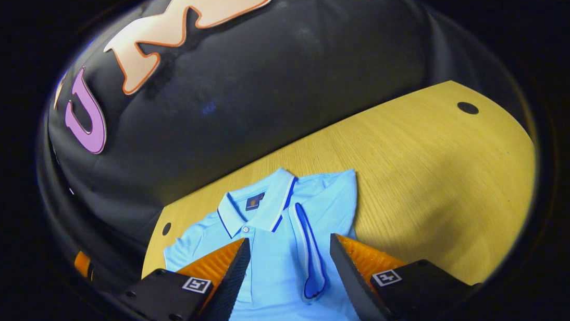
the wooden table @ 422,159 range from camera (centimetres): 18.0
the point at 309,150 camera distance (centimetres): 32.8
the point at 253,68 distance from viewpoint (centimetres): 24.7
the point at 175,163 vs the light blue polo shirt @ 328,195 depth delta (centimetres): 15.7
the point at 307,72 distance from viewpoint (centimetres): 26.2
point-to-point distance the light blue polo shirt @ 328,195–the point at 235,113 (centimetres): 23.9
